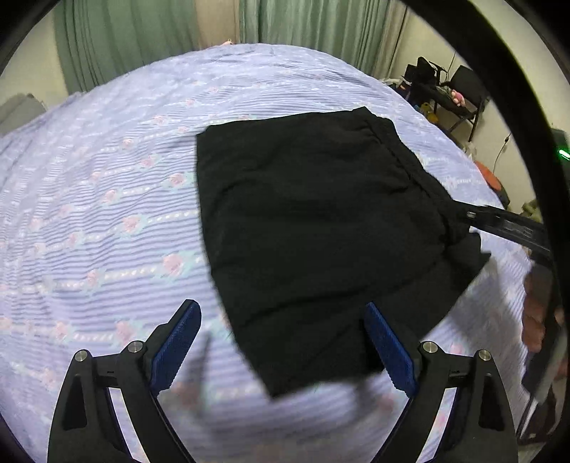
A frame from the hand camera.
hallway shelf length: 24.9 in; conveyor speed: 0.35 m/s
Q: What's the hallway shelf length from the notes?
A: The hallway shelf is 24.9 in long.
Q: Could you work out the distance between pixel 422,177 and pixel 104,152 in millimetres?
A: 496 mm
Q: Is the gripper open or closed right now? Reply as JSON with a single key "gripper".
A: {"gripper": "open"}
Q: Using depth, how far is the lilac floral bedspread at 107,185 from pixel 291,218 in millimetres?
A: 254 mm
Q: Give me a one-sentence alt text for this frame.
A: A partly folded black garment lies on a pale floral bedspread, with dark robot grippers in the foreground and at the right.
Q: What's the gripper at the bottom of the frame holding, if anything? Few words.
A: Nothing, it's empty
